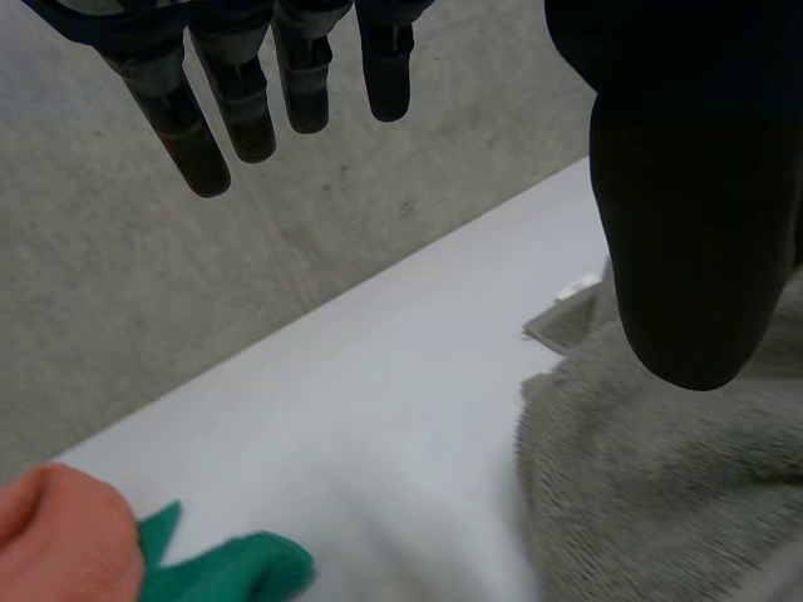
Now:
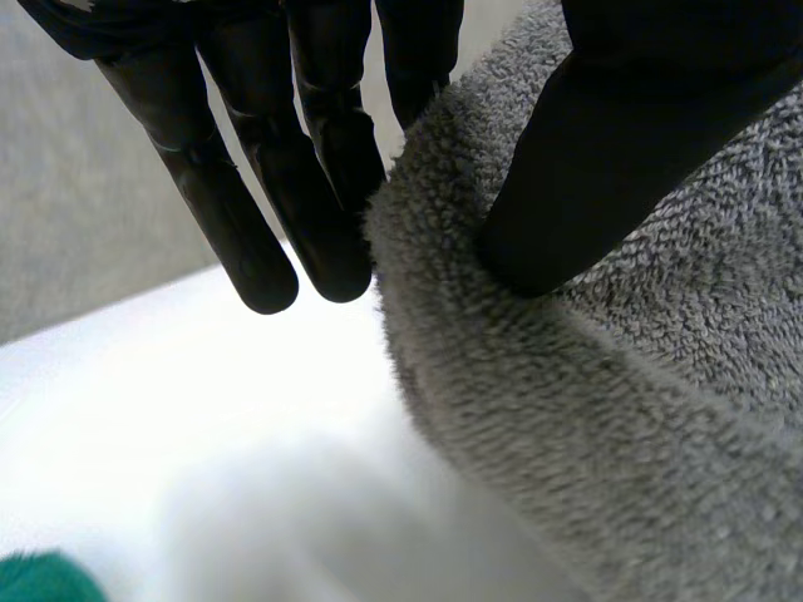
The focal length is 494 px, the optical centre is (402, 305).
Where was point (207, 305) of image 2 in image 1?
[315, 344]
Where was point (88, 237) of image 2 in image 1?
[209, 302]
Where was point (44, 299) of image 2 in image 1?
[180, 359]
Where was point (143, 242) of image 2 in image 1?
[252, 300]
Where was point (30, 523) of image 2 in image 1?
[226, 524]
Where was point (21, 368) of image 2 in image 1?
[175, 417]
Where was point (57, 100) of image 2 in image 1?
[177, 194]
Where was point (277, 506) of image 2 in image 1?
[423, 484]
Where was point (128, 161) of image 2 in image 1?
[233, 233]
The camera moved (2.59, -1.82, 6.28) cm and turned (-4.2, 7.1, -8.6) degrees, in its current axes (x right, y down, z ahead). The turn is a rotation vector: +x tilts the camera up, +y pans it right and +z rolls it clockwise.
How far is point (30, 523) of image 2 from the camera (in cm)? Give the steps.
In image 1: (226, 524)
Lens distortion: small
Corrected for the turn = (226, 524) rotated by (4.2, -7.1, 8.6) degrees = (130, 459)
Parallax in x = 130 - 30 = 100 px
Pixels from centre = 130 - 402 = -272 px
Depth = (focal length * move right - pixels from centre * move ahead) / parallax = (494 * 2.59 - (-272) * 6.28) / 100 = (1279.46 - (-1708.16)) / 100 = 2987.62 / 100 = 29.9 cm
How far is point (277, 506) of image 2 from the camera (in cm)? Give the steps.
In image 1: (423, 484)
Lens distortion: small
Corrected for the turn = (423, 484) rotated by (4.2, -7.1, 8.6) degrees = (338, 442)
Parallax in y = 442 - 506 = -64 px
Pixels from centre = 442 - 305 = 137 px
Depth = (focal length * move down - pixels from centre * move ahead) / parallax = (494 * (-1.82) - 137 * 6.28) / (-64) = (-899.08 - 860.36) / (-64) = -1759.44 / (-64) = 27.5 cm
